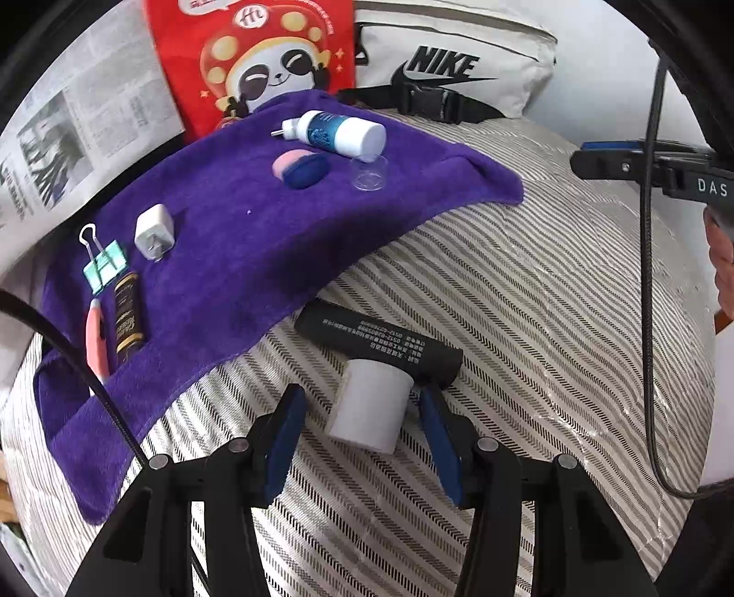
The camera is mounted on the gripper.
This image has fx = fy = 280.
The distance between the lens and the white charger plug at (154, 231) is 15.3 centimetres.
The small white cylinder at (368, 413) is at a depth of 9.8 centimetres.
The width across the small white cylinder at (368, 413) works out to 2.7 centimetres.
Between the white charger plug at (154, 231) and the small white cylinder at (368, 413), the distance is 18.5 centimetres.
